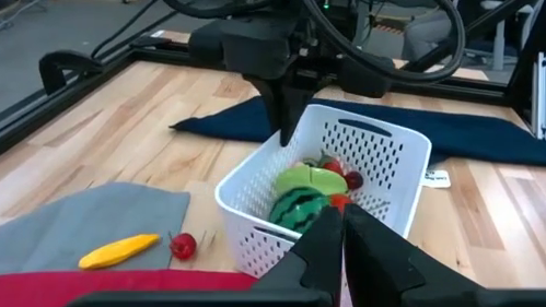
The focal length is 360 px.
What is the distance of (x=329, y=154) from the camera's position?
1.307 ft

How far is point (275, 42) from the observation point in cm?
24.5

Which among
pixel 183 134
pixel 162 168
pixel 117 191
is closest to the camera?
pixel 117 191

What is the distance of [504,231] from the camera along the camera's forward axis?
0.365 metres

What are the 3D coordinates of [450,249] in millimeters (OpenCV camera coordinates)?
(180, 98, 343)

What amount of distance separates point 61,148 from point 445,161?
49.8cm

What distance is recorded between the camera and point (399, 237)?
0.255 ft

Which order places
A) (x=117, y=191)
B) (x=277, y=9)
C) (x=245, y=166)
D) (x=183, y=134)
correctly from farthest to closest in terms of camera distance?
(x=183, y=134), (x=117, y=191), (x=245, y=166), (x=277, y=9)

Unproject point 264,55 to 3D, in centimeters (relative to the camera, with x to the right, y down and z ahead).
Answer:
(-0.6, -7.0, 25.5)

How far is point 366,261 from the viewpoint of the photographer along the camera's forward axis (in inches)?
2.95

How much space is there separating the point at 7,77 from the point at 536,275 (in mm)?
3010

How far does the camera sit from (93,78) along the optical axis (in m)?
0.598

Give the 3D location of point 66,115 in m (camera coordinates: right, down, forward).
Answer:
(-0.288, -0.054, 0.523)

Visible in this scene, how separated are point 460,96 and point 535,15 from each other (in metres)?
0.173

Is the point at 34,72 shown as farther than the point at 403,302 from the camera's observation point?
Yes

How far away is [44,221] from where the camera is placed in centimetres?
34.1

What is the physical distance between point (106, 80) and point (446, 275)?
0.655m

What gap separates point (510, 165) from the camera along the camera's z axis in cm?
46.9

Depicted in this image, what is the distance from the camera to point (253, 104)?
0.563m

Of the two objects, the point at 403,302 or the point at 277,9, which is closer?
the point at 403,302

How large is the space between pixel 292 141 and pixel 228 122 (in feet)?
0.526

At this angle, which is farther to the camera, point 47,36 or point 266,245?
point 47,36

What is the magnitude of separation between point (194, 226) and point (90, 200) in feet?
0.349
